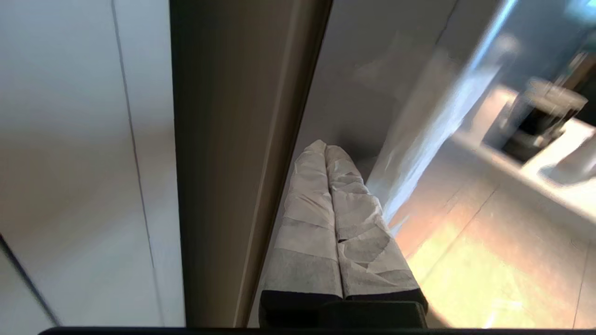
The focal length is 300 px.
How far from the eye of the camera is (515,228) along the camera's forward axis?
1814mm

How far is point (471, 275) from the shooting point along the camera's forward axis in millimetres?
1511

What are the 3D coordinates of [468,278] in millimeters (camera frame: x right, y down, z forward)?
(846, 533, 1493)

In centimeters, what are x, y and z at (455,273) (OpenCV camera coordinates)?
(78.7, 50.8, 150.3)

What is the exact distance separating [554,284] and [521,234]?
31.2 cm

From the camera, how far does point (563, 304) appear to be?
1460 mm

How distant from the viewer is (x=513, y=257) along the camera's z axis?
5.396 feet

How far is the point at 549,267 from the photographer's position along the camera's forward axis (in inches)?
63.77

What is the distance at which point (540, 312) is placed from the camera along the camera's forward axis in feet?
4.64

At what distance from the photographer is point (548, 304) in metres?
1.45

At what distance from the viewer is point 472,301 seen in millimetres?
1401

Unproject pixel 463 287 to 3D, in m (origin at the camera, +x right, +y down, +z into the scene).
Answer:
(0.800, 0.561, 1.452)

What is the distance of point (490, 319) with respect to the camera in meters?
1.35
